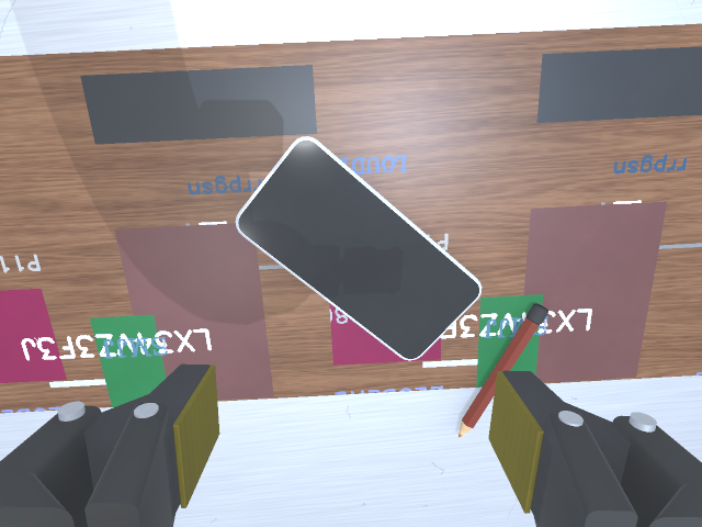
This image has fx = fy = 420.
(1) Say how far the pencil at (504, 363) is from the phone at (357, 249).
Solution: roughly 12.7 cm
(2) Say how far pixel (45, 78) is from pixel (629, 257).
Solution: roughly 36.2 cm
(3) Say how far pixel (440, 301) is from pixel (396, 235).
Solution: roughly 5.2 cm
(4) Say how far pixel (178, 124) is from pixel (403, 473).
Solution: roughly 28.5 cm
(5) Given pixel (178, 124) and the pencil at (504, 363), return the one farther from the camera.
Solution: The farther one is the pencil at (504, 363).
